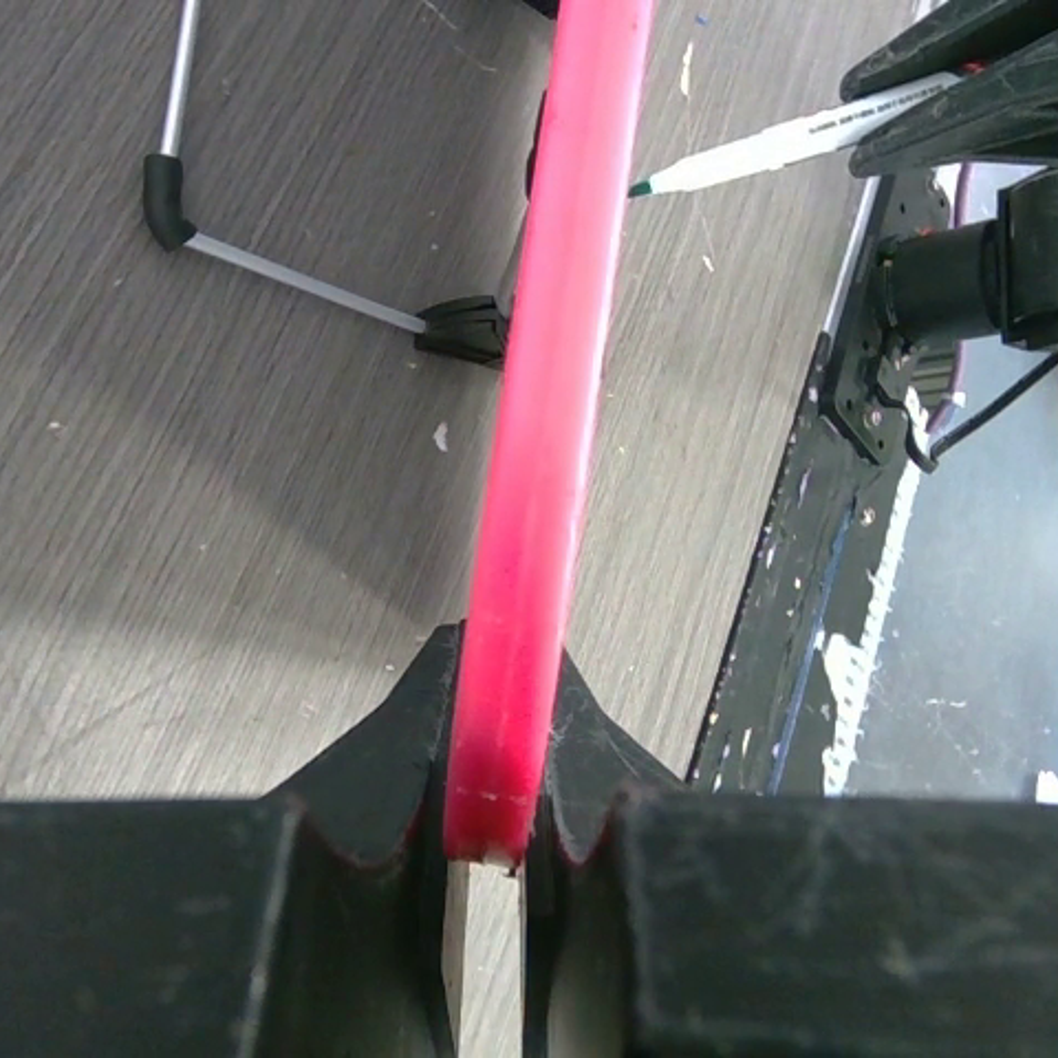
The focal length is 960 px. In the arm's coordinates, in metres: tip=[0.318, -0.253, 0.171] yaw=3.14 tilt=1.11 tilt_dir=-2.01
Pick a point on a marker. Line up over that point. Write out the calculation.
Marker: at (818, 133)
Going straight down, the gripper lands at: (135, 631)
Error right in the picture ≈ 0.102 m
Error up in the picture ≈ 0.118 m
Picture right, in the arm's axes = (cos(yaw), sin(yaw)) = (cos(3.14), sin(3.14)) = (-1.000, 0.002)
Picture up, in the arm's axes = (-sin(yaw), cos(yaw)) = (-0.002, -1.000)
Move = error right × picture right + error up × picture up = 0.102 × (-1.000, 0.002) + 0.118 × (-0.002, -1.000) = (-0.102, -0.118) m
New position = tip + move = (0.318, -0.253) + (-0.102, -0.118) = (0.216, -0.371) m
Length of the move = √((-0.102)² + (-0.118)²) = 0.156 m
Lined up before the move (within 0.02 m)? 0.156 ≥ 0.02, so no
